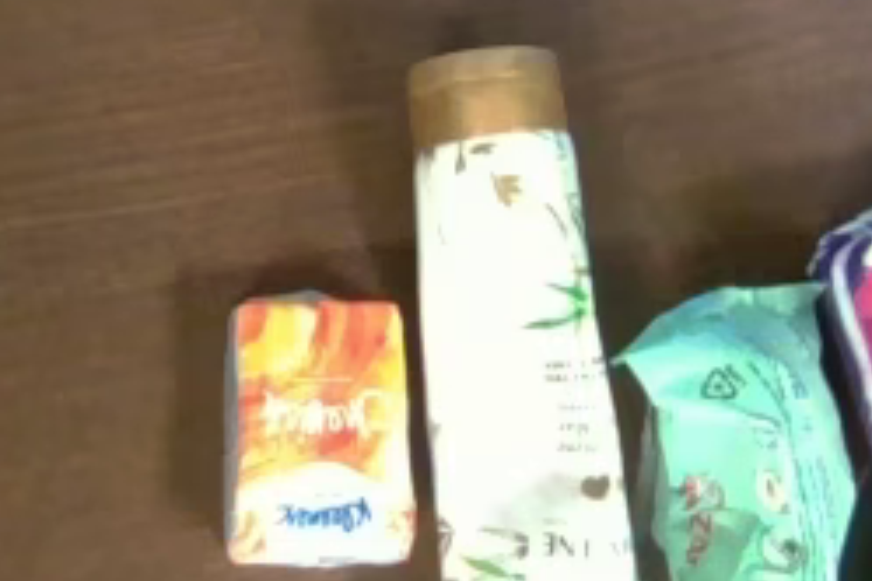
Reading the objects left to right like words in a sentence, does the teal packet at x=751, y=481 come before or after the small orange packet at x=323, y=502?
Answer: after
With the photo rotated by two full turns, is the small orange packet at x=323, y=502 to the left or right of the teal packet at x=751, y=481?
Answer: left
